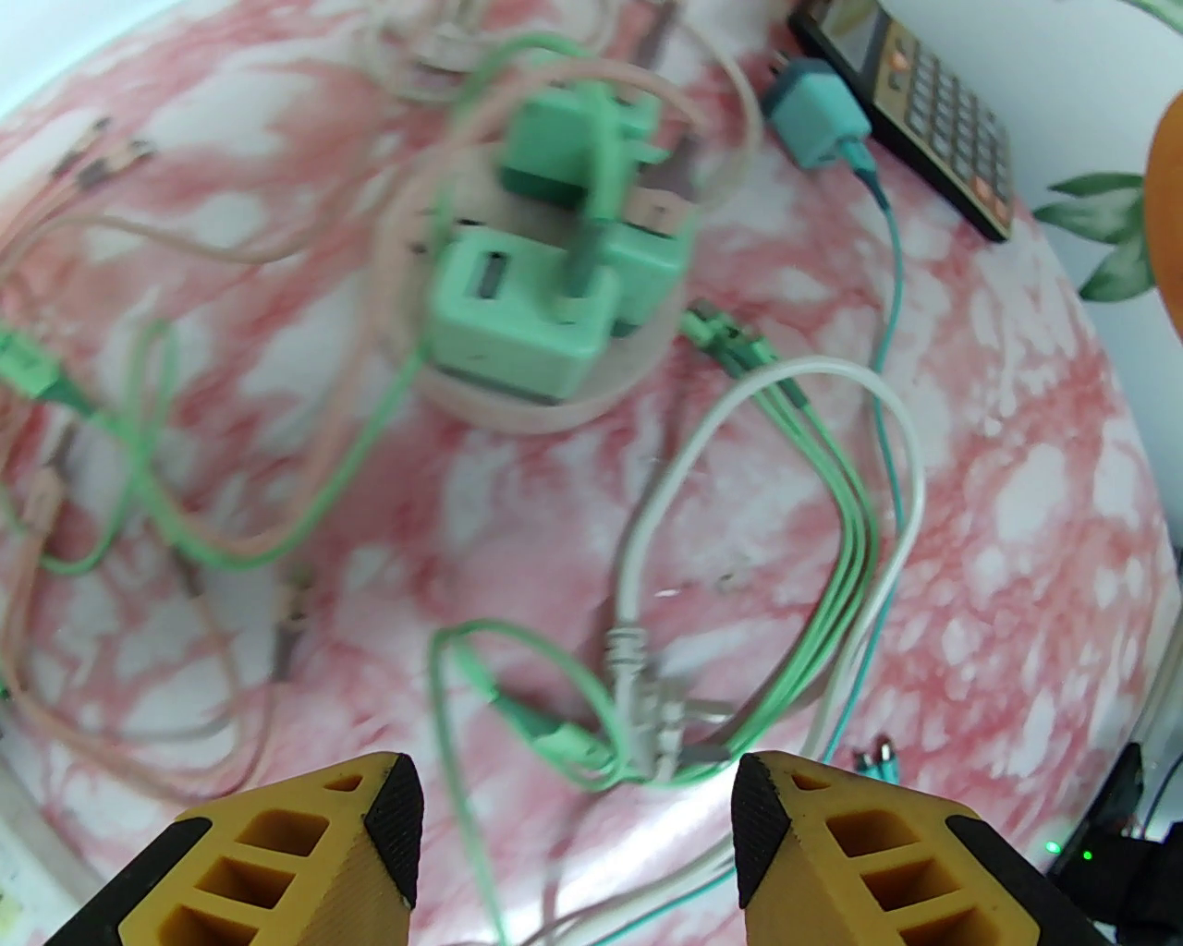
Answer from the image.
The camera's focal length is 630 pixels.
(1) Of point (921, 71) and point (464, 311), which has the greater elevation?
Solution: Point (464, 311)
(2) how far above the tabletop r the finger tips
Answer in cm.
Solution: 10.0 centimetres
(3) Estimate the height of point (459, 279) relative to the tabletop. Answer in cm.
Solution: 7.4 centimetres
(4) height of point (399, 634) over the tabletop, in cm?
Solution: 0.0 centimetres
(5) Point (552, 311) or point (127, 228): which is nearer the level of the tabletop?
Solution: Point (127, 228)
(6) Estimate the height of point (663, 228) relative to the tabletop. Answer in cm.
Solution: 7.9 centimetres
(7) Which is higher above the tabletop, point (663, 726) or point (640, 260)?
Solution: Point (640, 260)
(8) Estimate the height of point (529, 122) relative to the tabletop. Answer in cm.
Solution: 6.5 centimetres
